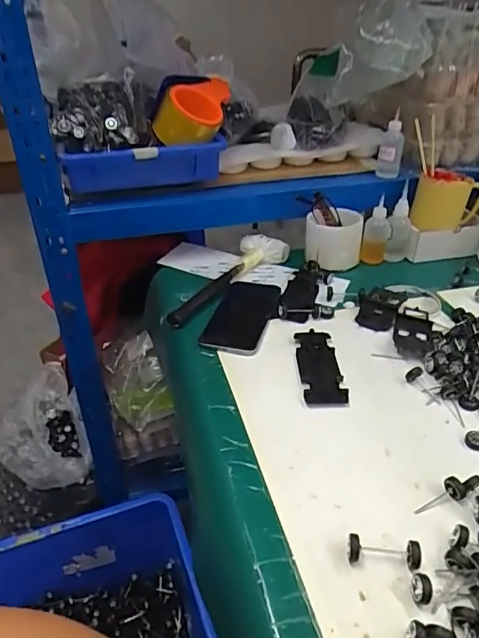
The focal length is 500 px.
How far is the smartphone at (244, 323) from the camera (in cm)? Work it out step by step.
Edge pixels: (263, 284), (224, 350)
Actual span parallel to the image plane ~ 10.5 cm
Span in the image = sqrt((263 - 224)**2 + (350 - 284)**2) = 77 px
Distance from the camera = focal length * actual span / span in the image = 500 * 10.5 / 77 = 68.2 cm
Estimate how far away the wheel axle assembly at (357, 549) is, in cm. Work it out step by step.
Edge pixels: (347, 548), (421, 557)
Actual span parallel to the image plane ~ 5.8 cm
Span in the image = sqrt((421 - 347)**2 + (557 - 548)**2) = 75 px
Distance from the camera = focal length * actual span / span in the image = 500 * 5.8 / 75 = 38.7 cm
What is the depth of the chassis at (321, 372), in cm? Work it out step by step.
Edge pixels: (312, 329), (328, 406)
Actual span parallel to the image plane ~ 9.3 cm
Span in the image = sqrt((328 - 312)**2 + (406 - 329)**2) = 79 px
Distance from the camera = focal length * actual span / span in the image = 500 * 9.3 / 79 = 58.9 cm
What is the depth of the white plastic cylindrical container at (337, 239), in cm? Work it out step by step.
Edge pixels: (337, 208), (337, 271)
Actual span parallel to the image plane ~ 10.1 cm
Span in the image = 271 - 208 = 63 px
Distance from the camera = focal length * actual span / span in the image = 500 * 10.1 / 63 = 80.2 cm
